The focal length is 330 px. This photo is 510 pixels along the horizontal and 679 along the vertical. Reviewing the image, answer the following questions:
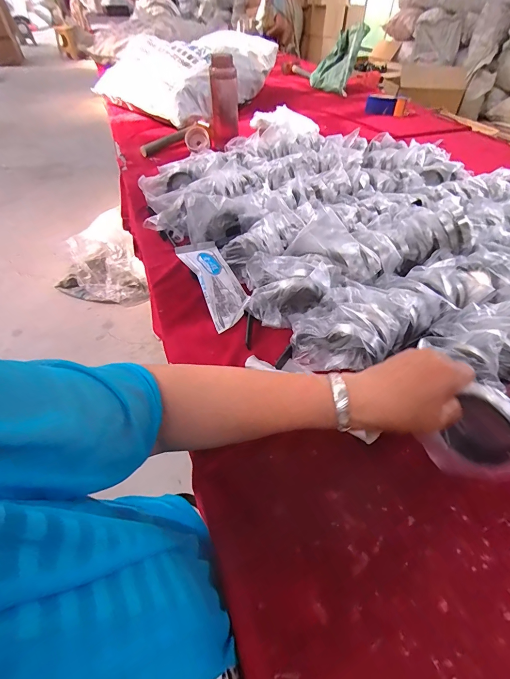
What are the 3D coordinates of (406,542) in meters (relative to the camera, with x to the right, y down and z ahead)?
(0.146, 0.196, 0.318)

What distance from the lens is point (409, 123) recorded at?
1.210 meters

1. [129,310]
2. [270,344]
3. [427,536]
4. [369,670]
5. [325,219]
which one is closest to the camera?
[369,670]

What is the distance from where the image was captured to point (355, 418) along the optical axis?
281 millimetres

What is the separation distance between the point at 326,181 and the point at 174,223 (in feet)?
1.091

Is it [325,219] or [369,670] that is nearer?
[369,670]

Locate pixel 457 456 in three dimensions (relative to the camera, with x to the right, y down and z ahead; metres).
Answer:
(0.203, 0.118, 0.331)

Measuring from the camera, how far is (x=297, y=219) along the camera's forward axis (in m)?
0.587

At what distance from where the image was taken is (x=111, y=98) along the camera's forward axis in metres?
1.469

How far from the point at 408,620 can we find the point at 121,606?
245mm

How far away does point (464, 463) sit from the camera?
327 mm

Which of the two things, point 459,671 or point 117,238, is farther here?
point 117,238

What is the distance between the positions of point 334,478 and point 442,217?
1.514 ft

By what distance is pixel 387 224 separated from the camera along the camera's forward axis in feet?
1.949

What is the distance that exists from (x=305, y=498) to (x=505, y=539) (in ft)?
0.639

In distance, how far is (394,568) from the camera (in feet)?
0.999

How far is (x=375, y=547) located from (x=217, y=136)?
1.158 meters

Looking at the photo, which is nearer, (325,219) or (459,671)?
(459,671)

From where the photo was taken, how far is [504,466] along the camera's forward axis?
301 mm

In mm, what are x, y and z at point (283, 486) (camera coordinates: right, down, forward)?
(31, 159, 355)

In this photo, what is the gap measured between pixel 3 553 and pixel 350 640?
27.1 centimetres

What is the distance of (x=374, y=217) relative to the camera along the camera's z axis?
1.993 ft

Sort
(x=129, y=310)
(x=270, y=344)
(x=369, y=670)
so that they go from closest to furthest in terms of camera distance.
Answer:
(x=369, y=670), (x=270, y=344), (x=129, y=310)
